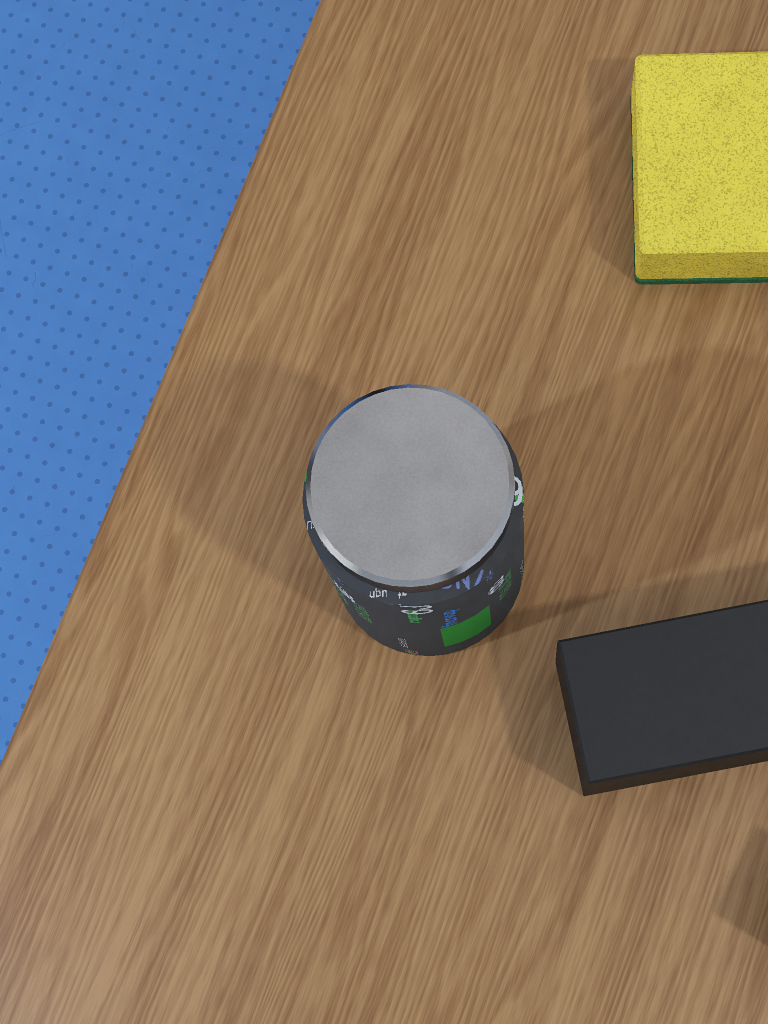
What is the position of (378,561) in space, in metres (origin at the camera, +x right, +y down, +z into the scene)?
(-0.002, 0.018, 0.643)

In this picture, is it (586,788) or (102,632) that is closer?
(586,788)

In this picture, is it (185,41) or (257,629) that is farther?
(185,41)

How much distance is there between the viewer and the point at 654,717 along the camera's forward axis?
0.706 meters

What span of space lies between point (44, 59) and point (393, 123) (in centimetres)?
108.4

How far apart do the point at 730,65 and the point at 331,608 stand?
29.6 centimetres

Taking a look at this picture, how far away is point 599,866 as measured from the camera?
750mm

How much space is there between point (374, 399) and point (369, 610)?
87mm

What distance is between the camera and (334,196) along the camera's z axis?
83.1 centimetres

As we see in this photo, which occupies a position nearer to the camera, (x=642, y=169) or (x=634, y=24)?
(x=642, y=169)

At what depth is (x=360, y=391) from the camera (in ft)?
2.651

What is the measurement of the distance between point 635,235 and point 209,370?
7.91 inches

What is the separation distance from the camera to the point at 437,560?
2.104 ft

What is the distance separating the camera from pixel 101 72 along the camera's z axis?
5.960ft

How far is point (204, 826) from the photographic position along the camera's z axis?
0.767 m

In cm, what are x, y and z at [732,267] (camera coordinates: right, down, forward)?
(15.3, -10.7, 78.7)

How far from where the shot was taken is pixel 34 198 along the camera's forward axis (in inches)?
70.44
